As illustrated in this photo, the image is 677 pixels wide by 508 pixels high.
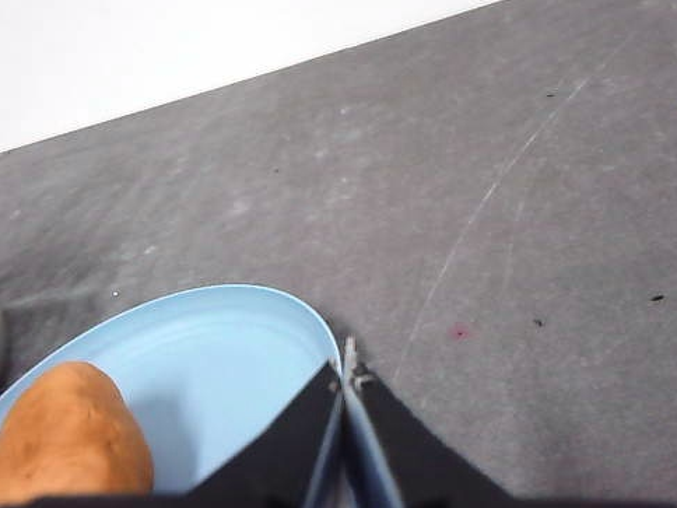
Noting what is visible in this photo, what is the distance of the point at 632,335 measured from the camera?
26.8 centimetres

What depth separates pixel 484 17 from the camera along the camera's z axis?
668mm

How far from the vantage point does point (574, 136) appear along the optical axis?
0.413m

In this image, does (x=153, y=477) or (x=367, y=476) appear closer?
(x=367, y=476)

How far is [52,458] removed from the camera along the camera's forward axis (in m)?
0.242

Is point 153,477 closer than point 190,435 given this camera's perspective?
Yes

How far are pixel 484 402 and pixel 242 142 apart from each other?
405 millimetres

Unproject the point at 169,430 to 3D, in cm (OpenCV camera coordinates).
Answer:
(-8.2, 8.6, 30.9)

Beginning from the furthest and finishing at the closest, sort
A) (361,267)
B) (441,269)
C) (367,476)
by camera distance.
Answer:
(361,267) → (441,269) → (367,476)

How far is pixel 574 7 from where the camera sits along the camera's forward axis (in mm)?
603

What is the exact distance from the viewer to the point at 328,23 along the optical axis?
73.1 cm

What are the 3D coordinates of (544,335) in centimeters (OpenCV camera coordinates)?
(9.3, 3.7, 28.4)

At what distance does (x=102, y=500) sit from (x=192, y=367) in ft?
0.955

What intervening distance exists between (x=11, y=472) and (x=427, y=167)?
1.019 ft

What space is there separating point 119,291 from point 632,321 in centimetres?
32.9

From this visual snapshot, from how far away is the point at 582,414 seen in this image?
0.804 feet

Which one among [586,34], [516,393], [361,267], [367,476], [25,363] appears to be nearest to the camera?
[367,476]

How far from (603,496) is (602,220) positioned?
162mm

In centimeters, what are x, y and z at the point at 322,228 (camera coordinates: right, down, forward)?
(-1.1, -1.7, 42.4)

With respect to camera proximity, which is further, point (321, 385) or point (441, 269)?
point (441, 269)

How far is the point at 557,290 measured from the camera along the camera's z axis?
304mm

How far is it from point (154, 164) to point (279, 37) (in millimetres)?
232

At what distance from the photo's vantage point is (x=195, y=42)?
759 mm
